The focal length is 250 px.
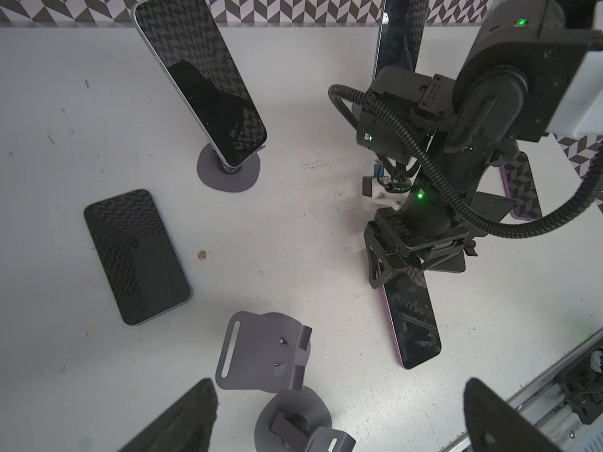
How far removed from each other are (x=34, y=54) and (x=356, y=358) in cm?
57.9

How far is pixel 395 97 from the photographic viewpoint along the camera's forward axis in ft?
0.736

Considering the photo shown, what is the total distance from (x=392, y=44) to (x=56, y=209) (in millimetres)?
485

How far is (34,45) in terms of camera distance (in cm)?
42.9

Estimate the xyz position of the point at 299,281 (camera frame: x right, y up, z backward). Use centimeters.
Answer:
(0.0, -7.2, -34.3)

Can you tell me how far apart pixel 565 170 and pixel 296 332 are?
689 mm

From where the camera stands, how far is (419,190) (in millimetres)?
255

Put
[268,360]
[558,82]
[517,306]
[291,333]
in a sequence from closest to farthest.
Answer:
[558,82] < [268,360] < [291,333] < [517,306]

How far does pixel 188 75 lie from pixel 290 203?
17.9 centimetres

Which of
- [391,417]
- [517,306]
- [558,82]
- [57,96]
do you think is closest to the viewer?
[558,82]

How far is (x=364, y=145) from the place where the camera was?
270mm

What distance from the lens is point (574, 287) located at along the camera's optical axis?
1.291 ft

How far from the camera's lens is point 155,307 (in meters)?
0.307

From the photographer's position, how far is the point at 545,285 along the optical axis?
0.388 metres

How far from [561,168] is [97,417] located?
2.883 feet

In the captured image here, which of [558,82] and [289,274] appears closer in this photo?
[558,82]

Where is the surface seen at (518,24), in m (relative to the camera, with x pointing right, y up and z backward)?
(0.141, 0.123, -0.158)

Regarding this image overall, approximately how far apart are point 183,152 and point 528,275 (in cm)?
58.7

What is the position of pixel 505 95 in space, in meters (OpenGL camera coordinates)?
(0.139, 0.083, -0.162)

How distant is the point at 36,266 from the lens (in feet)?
1.043

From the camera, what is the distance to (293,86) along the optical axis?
1.570 ft

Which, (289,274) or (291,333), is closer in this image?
(291,333)

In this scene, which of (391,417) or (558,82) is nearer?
(558,82)
